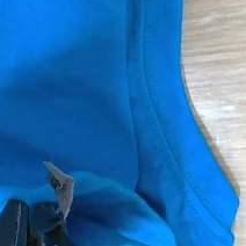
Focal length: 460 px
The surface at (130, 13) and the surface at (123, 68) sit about 0.024 m from each other.
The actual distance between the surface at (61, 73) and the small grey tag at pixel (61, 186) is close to 0.086 m.
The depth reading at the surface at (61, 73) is 0.220 m.
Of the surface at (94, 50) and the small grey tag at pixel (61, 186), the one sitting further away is the surface at (94, 50).
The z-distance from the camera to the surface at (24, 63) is 0.221 m.
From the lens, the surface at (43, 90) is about 0.226 m away.
